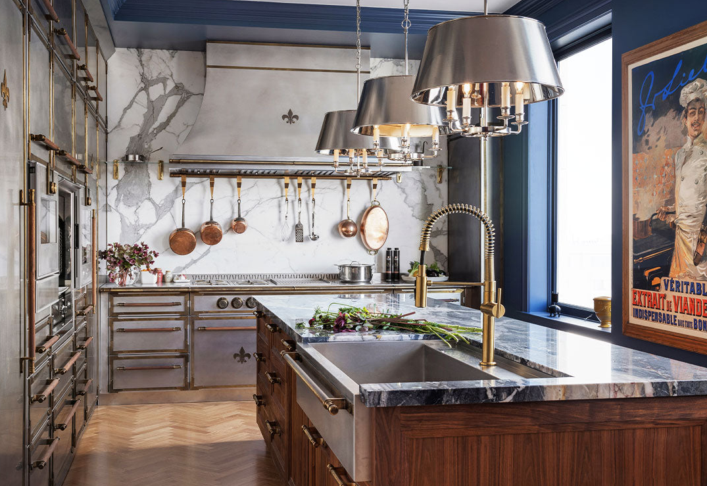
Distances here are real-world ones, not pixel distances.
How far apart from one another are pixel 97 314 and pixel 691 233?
12.2ft

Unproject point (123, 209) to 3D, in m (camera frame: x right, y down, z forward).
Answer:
(-1.83, -0.27, 5.33)

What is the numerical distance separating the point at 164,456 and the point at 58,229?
56.1 inches

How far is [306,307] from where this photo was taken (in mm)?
3342

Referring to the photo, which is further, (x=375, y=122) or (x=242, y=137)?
(x=242, y=137)

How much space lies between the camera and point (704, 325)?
9.88 feet

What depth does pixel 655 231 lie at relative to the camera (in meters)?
3.31

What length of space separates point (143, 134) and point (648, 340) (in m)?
3.93

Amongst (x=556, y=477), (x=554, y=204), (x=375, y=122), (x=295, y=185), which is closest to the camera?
(x=556, y=477)

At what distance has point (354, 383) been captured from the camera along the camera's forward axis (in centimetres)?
169

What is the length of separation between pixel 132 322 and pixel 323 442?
121 inches

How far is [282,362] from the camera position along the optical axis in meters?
2.97

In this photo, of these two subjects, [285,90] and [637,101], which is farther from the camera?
[285,90]

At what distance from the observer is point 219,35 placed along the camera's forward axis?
501cm

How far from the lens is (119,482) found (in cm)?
329

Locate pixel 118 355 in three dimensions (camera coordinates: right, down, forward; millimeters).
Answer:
(-1667, 798, 4767)

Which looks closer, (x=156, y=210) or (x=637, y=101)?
(x=637, y=101)

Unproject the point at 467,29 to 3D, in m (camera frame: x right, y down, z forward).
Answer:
(0.28, -0.52, 1.66)

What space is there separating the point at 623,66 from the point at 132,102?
3638mm

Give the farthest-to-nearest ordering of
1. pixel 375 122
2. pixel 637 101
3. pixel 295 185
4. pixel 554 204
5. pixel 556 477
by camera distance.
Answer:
1. pixel 295 185
2. pixel 554 204
3. pixel 637 101
4. pixel 375 122
5. pixel 556 477

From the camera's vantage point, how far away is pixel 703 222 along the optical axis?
9.84ft

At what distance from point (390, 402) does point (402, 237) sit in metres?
4.42

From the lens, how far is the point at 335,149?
3.04m
